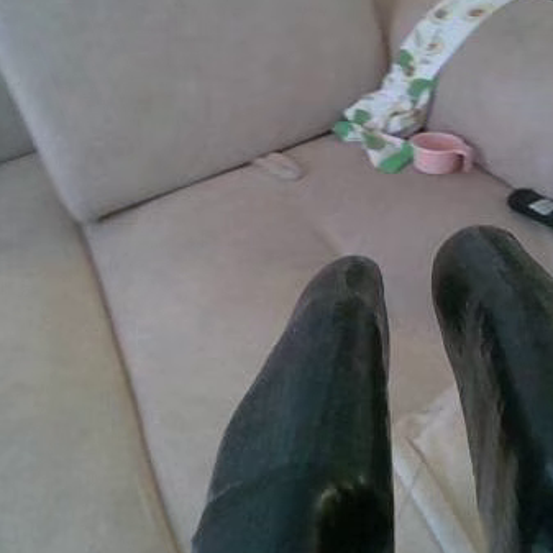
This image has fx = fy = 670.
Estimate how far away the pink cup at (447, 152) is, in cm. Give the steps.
True size ≈ 8.3 cm
Edges: (414, 152), (471, 152)
Apparent size = 471 - 414 = 57 px
Depth = focal length × true size / apparent size = 670 × 8.3 / 57 = 97.6 cm
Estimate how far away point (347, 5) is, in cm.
110.6
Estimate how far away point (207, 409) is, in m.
0.71
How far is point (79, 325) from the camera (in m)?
0.85
